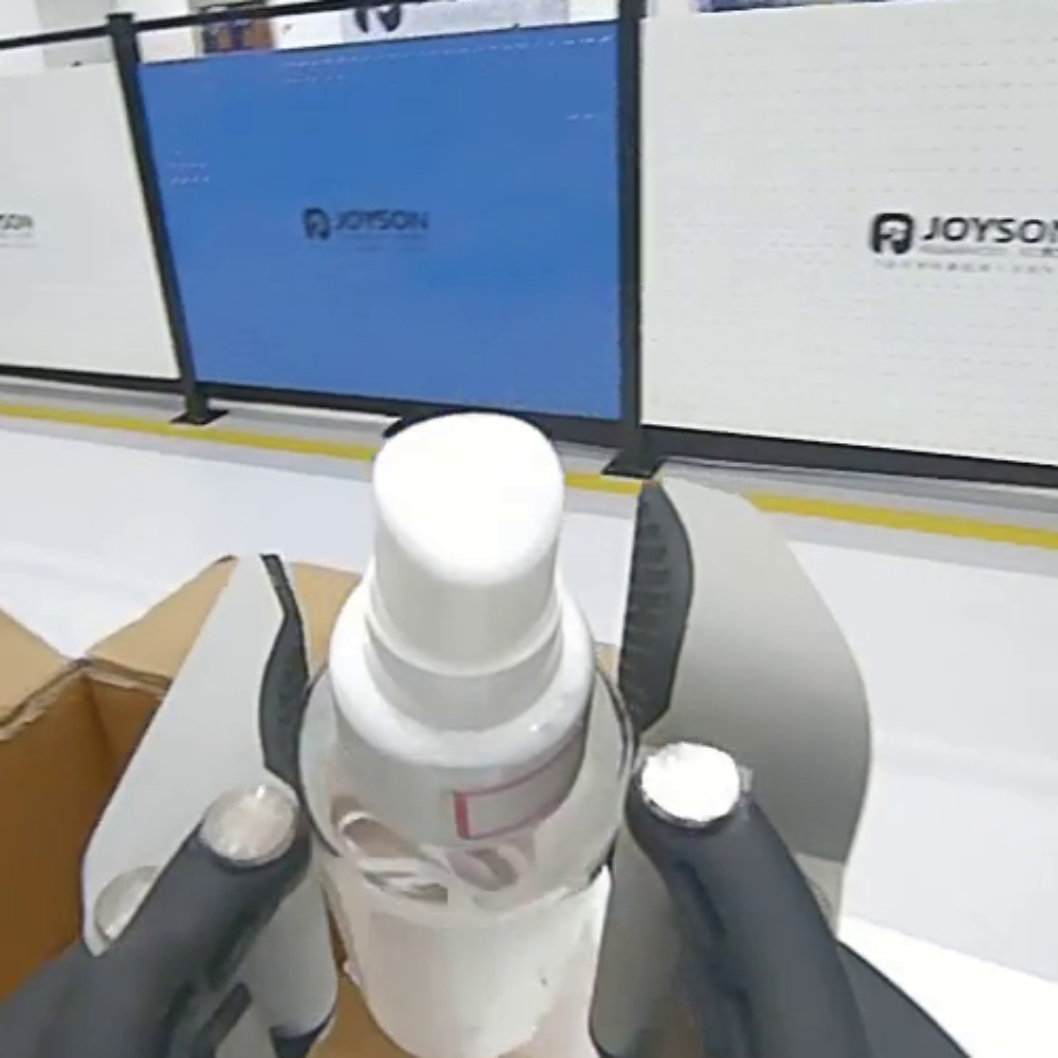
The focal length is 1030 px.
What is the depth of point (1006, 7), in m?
1.935
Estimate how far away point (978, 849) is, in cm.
134.9
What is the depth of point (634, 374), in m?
2.518
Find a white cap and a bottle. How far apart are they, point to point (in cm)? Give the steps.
White cap: pixel (461, 600), depth ≈ 8.5 cm
Bottle: pixel (461, 754), depth ≈ 9.4 cm
Gap across the image ≈ 1.5 cm
Depth gap = 9.4 - 8.5 = 0.9 cm
Total distance = √(gap across the image² + depth gap²) = √(1.5² + 0.9²) = 1.7 cm
